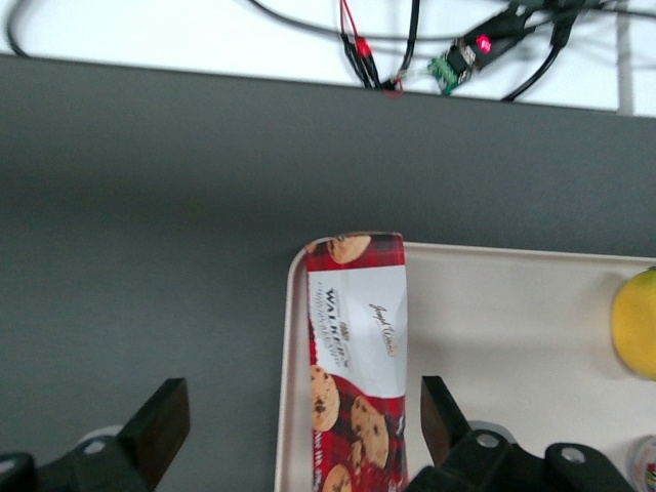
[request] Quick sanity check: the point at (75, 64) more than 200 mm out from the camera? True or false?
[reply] True
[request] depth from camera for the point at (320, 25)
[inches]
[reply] 13.7 in
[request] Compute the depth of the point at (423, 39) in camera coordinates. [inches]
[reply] 13.9 in
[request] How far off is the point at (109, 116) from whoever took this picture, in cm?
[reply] 32.3 cm
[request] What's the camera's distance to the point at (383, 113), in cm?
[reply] 34.0 cm
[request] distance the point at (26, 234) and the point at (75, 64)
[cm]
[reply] 14.5 cm
